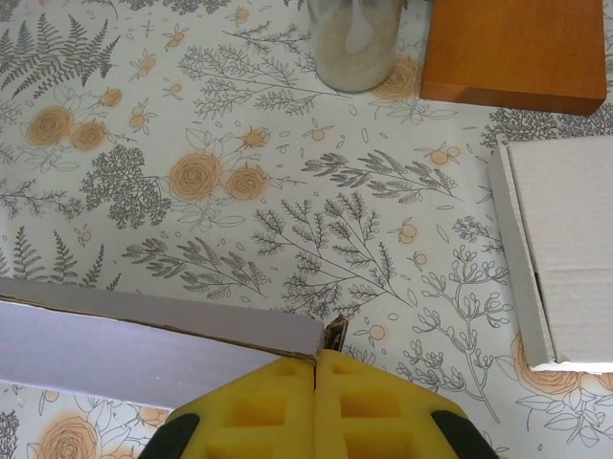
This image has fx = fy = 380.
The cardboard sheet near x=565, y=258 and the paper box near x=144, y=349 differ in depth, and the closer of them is the paper box.
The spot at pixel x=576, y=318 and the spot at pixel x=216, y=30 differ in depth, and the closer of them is the spot at pixel x=576, y=318.
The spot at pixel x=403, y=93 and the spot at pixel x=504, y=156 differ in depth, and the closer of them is the spot at pixel x=504, y=156.
